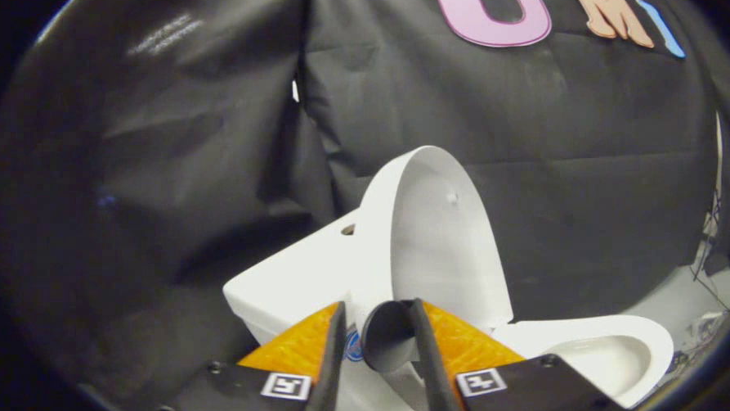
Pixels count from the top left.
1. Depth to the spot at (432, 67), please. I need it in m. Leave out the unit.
0.500
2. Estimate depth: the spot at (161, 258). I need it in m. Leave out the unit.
0.229
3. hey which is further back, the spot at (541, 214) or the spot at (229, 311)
spot at (541, 214)
